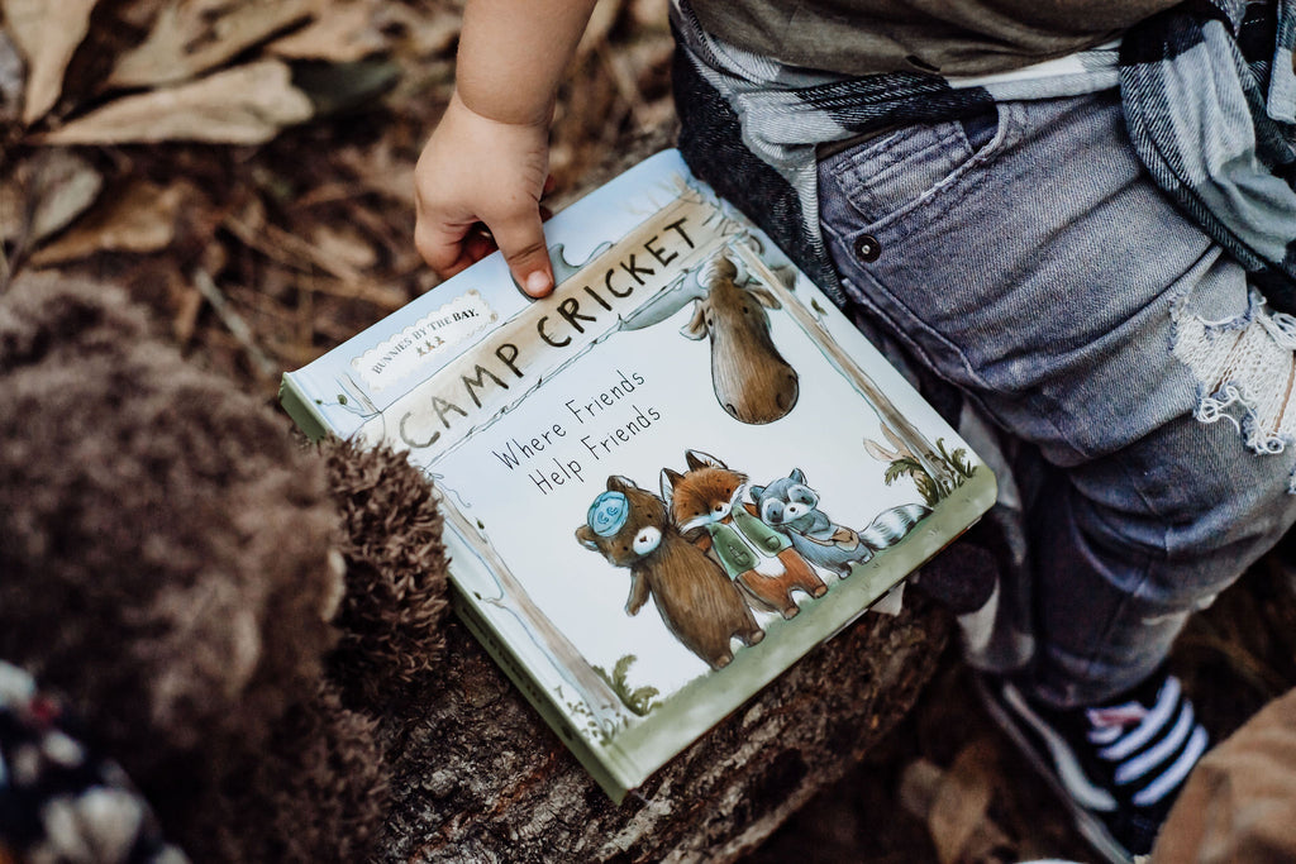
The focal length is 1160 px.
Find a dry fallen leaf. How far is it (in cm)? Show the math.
Location: (199, 111)
Edge pixels: (41, 138), (305, 96)
Apparent size = sqrt((305 - 41)**2 + (138 - 96)**2) = 267 px
True size ~ 13.8 cm
Depth = focal length * true size / apparent size = 1160 * 13.8 / 267 = 60.0 cm
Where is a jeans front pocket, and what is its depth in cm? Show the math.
Location: (909, 165)
Edge pixels: (822, 196), (1003, 128)
Apparent size = sqrt((1003 - 822)**2 + (196 - 128)**2) = 193 px
True size ~ 6.5 cm
Depth = focal length * true size / apparent size = 1160 * 6.5 / 193 = 39.1 cm
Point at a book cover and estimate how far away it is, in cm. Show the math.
Location: (649, 462)
Edge pixels: (365, 332), (899, 581)
Apparent size = sqrt((899 - 365)**2 + (581 - 332)**2) = 589 px
True size ~ 19.5 cm
Depth = focal length * true size / apparent size = 1160 * 19.5 / 589 = 38.4 cm
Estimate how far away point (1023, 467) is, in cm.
46.1
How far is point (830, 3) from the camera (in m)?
0.375
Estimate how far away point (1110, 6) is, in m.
0.364
